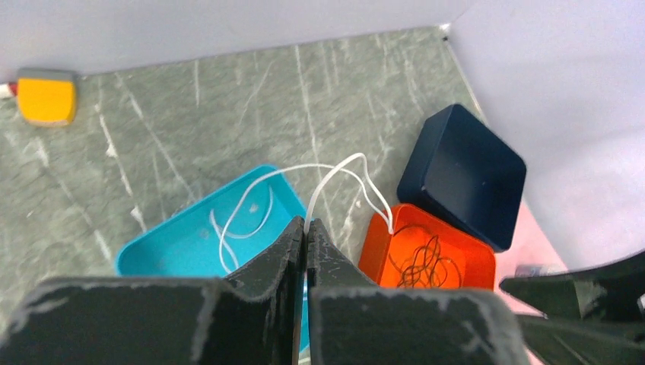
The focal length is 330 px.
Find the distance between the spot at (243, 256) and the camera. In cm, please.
I'd estimate 38.1 centimetres.

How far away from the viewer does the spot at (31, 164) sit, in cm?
Roughly 31.8 centimetres from the viewpoint.

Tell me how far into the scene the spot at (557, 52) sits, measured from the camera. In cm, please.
It's about 54.4 centimetres away.

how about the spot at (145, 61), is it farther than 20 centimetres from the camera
yep

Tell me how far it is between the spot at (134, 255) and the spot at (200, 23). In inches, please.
The distance is about 10.3 inches.

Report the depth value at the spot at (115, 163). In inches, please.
It's about 13.8 inches away.

